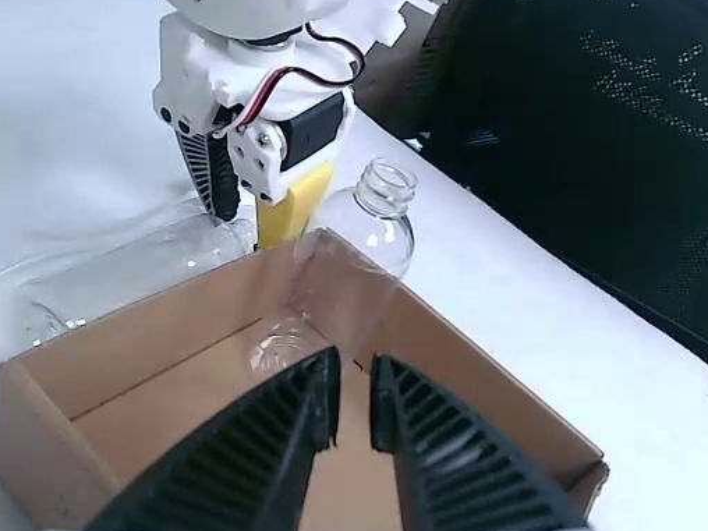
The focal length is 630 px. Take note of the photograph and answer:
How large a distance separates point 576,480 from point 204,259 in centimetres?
20.3

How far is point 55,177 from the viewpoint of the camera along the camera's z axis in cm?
33.7

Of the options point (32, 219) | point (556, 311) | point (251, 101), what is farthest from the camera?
point (556, 311)

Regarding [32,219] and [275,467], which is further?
[32,219]

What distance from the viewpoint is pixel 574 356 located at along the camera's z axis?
399 mm

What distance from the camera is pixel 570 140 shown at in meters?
0.56

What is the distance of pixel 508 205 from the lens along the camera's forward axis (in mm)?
618

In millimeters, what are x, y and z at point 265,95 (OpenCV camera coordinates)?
(-29, -56, 210)

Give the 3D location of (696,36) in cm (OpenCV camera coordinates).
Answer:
(25.5, -17.1, 47.0)

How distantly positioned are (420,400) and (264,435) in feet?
0.10

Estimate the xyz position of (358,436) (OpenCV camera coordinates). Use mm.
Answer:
(2, 74, 274)

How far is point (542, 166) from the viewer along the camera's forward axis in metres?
0.58

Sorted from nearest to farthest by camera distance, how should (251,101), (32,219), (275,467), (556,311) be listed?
(275,467) → (251,101) → (32,219) → (556,311)

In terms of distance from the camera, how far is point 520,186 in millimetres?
602

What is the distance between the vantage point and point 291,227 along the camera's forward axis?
0.869ft

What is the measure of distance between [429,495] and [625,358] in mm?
374

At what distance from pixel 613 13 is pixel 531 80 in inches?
3.27

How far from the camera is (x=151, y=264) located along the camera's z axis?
314 millimetres

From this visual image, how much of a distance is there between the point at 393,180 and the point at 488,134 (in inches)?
16.55

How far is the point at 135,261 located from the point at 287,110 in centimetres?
13.9

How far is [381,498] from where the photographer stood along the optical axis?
0.26m

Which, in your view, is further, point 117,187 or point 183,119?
point 117,187

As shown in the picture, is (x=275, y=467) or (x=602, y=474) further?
(x=602, y=474)
